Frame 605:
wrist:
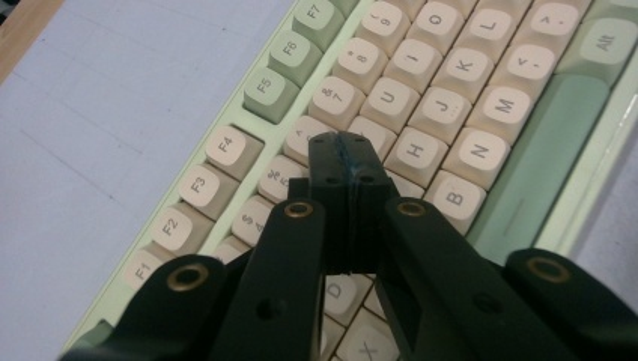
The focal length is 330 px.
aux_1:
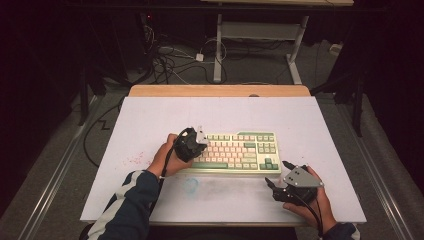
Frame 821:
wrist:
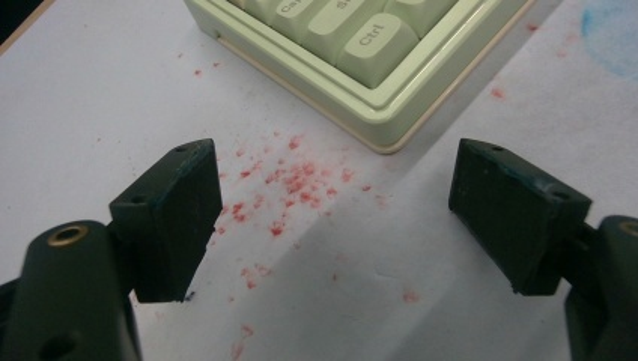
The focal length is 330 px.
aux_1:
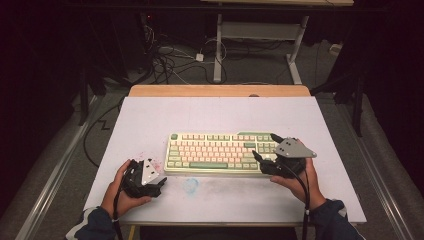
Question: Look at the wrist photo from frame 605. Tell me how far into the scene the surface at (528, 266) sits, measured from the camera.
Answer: 6.5 centimeters

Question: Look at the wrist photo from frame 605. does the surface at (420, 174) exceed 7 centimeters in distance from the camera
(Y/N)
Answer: Y

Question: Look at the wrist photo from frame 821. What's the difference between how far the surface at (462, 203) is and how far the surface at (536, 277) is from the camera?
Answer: 3.0 centimeters

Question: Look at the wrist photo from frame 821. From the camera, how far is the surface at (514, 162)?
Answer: 9.1 centimeters

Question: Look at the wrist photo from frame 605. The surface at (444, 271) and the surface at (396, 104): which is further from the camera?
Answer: the surface at (396, 104)

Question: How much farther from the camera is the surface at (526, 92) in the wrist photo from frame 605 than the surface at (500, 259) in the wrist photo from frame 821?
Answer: 6.2 centimeters

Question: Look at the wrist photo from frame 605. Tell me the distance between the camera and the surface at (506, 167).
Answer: 15.1 centimeters

